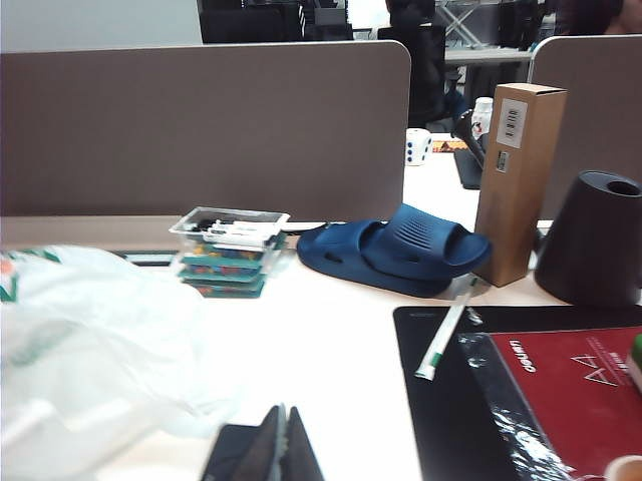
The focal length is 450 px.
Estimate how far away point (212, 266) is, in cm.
72.3
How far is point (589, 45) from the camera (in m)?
0.713
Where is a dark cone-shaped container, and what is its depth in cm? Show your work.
Pixel: (595, 238)
Edge pixels: (588, 170), (588, 307)
Size in pixels = 307 − 170 = 137 px
Actual size ≈ 19.4 cm
Depth = focal length × actual size / size in pixels = 450 × 19.4 / 137 = 63.7 cm
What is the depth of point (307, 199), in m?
0.868
